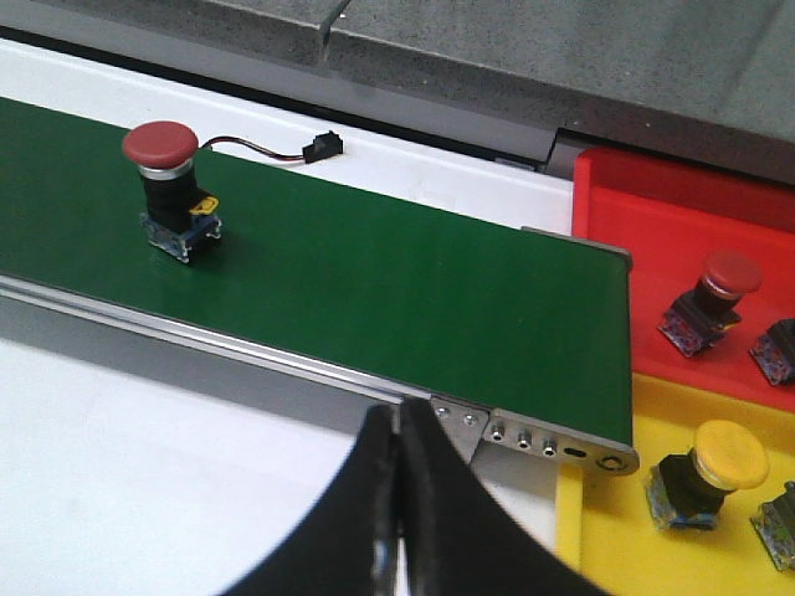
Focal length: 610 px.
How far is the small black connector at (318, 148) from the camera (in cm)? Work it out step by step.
Real span ≈ 3.7 cm
Edges: (303, 154), (340, 140)
Span in pixels = √((340 - 303)² + (154 - 140)²) = 40 px
Distance from the camera = focal length · real span / span in pixels = 610 · 3.7 / 40 = 56.4 cm
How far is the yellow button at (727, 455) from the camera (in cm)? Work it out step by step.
Real span ≈ 3.6 cm
Edges: (696, 455), (765, 455)
Span in pixels = 765 - 696 = 69 px
Distance from the camera = focal length · real span / span in pixels = 610 · 3.6 / 69 = 31.8 cm
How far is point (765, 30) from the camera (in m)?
0.651
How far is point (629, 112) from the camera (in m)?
0.519
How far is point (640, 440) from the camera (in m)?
0.404
